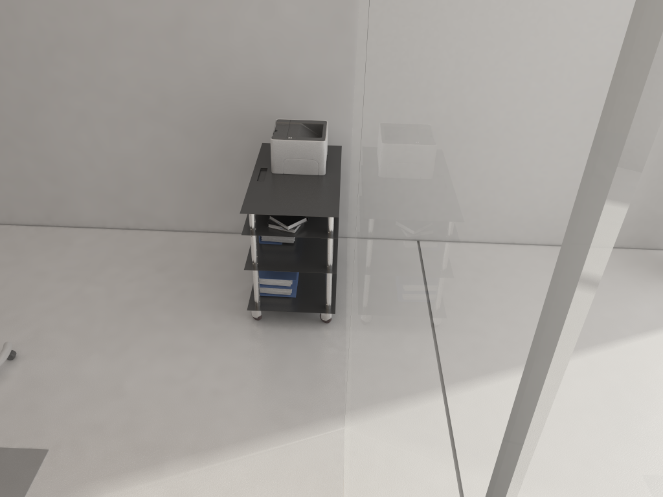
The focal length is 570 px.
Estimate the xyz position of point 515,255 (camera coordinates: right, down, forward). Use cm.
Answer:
(7, 0, 23)

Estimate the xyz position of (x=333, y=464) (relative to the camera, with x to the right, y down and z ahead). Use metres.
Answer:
(0.01, 1.10, 2.92)

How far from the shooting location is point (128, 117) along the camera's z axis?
4.14m

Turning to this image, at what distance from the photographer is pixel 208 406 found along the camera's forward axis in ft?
10.5

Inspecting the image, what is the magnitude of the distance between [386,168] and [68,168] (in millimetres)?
4090

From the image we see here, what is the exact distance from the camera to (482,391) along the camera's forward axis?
28 centimetres

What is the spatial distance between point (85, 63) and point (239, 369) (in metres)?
2.34

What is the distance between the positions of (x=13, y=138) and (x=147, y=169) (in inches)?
38.8

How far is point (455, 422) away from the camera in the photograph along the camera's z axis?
33 centimetres

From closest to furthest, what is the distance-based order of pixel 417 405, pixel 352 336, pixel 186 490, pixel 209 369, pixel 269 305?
pixel 417 405, pixel 352 336, pixel 186 490, pixel 209 369, pixel 269 305

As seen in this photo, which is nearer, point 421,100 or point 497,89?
point 497,89

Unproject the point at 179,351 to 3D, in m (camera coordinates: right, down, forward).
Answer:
(-0.94, 0.63, 3.55)

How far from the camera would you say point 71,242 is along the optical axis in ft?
14.7

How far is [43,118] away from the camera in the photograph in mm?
4164

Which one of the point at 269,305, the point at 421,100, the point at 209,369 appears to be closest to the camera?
the point at 421,100

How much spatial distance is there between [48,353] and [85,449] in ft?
2.69

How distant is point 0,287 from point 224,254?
5.14ft

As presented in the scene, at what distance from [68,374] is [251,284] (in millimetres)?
1318

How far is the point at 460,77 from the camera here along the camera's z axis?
358 millimetres

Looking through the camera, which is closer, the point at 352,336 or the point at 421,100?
the point at 421,100

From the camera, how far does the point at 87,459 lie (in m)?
2.90

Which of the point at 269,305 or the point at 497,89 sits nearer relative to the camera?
the point at 497,89

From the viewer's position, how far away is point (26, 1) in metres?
3.71
